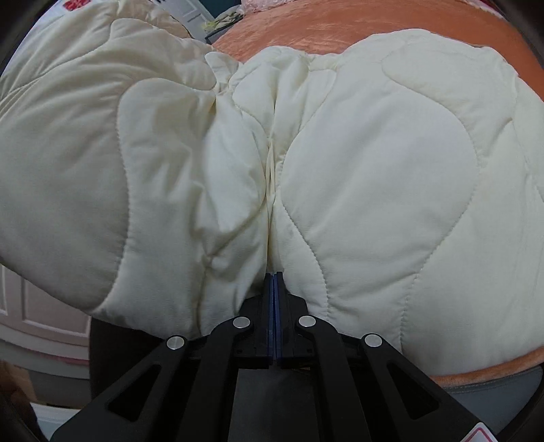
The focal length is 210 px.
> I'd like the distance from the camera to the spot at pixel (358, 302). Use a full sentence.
The spot at pixel (358, 302) appears at a camera distance of 0.090 metres.
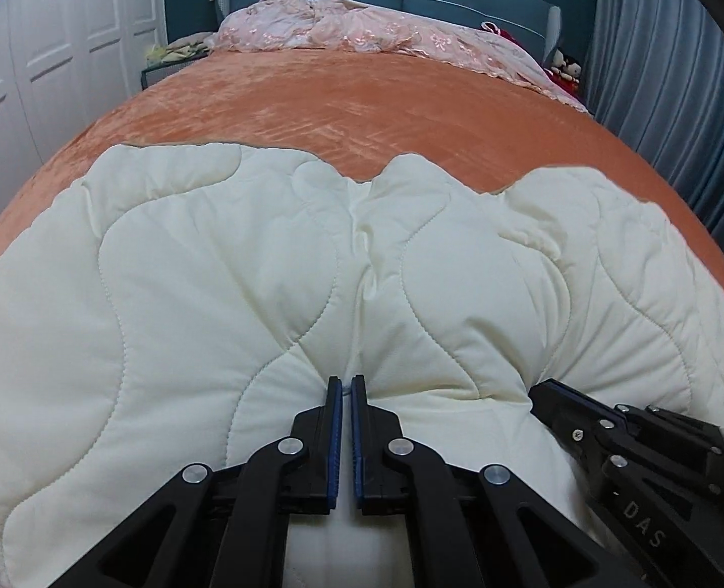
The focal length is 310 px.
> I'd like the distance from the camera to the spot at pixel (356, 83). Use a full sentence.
The spot at pixel (356, 83) appears at a camera distance of 0.525 metres.
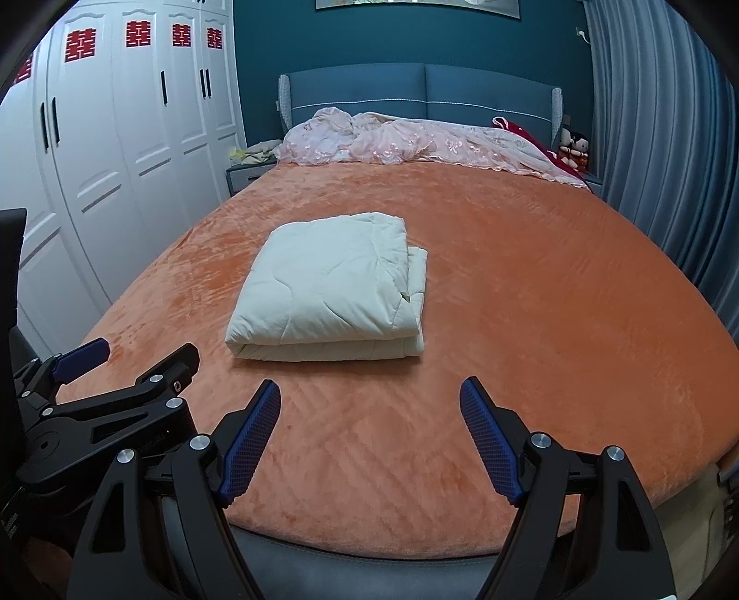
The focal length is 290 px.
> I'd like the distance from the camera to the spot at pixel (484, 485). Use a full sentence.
The spot at pixel (484, 485) appears at a camera distance of 0.233 metres.
